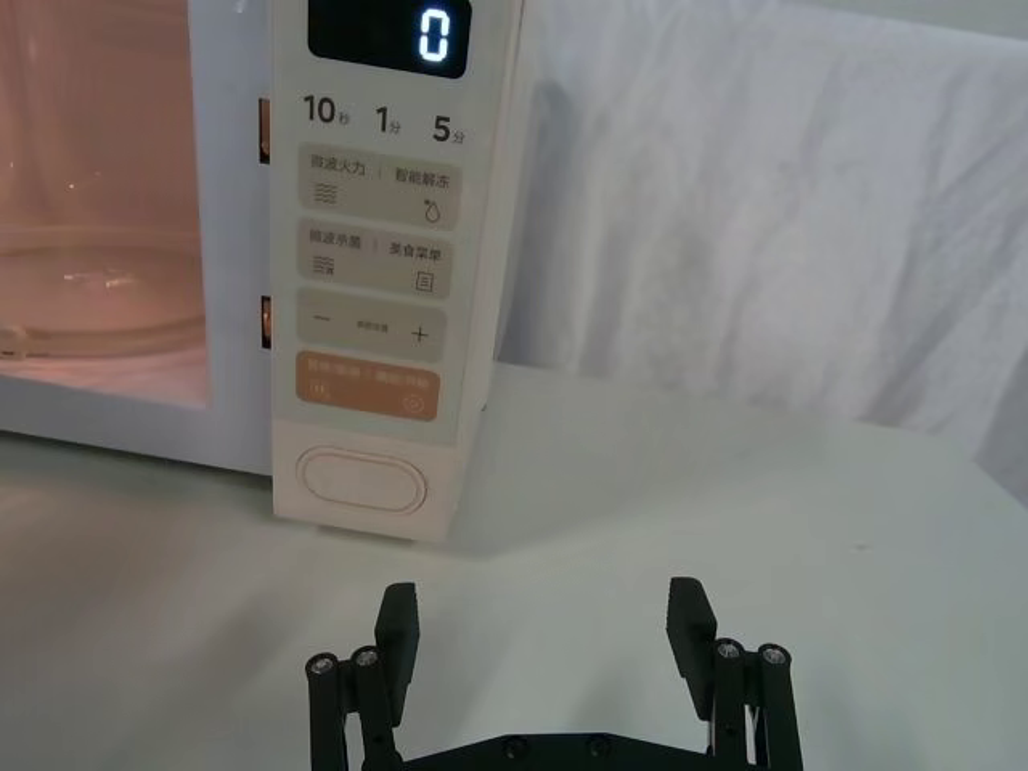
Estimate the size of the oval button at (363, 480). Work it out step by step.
True size ≈ 5.5 cm
Endpoints: (299, 471), (424, 490)
Size in pixels = √((424 − 299)² + (490 − 471)²) = 126 px
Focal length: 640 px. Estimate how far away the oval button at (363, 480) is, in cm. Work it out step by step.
Distance from the camera = focal length × true size / size in pixels = 640 × 5.5 / 126 = 27.9 cm
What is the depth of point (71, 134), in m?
0.485
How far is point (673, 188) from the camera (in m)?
0.540
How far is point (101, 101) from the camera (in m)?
0.473
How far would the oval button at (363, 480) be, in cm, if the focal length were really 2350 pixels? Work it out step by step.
Distance from the camera = focal length × true size / size in pixels = 2350 × 5.5 / 126 = 102.6 cm
